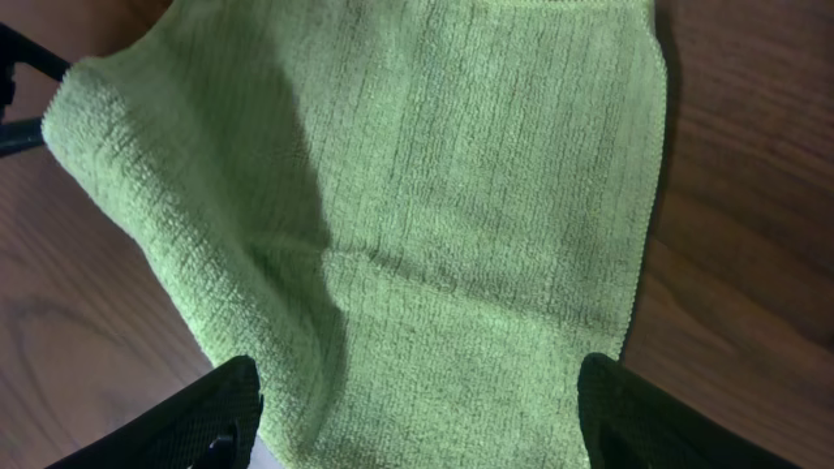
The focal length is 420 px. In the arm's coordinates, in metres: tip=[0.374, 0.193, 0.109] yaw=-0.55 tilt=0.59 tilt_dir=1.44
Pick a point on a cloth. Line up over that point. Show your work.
Cloth: pixel (369, 163)
Where the gripper would land: (475, 329)
Offset right in the image ~ -0.056 m
Offset up in the image ~ 0.085 m
Image right, in the arm's axes = (cos(yaw), sin(yaw)) = (cos(-0.55), sin(-0.55)) = (0.853, -0.523)
Image up, in the arm's axes = (-sin(yaw), cos(yaw)) = (0.523, 0.853)
Move = offset right * image right + offset up * image up = -0.056 * (0.853, -0.523) + 0.085 * (0.523, 0.853) = (-0.003, 0.102) m
New position = tip + move = (0.374, 0.193) + (-0.003, 0.102) = (0.371, 0.295) m
Length of the move = sqrt((-0.003)**2 + 0.102**2) = 0.102 m
Lined up before moving (within 0.02 m)? 0.102 >= 0.02, so no
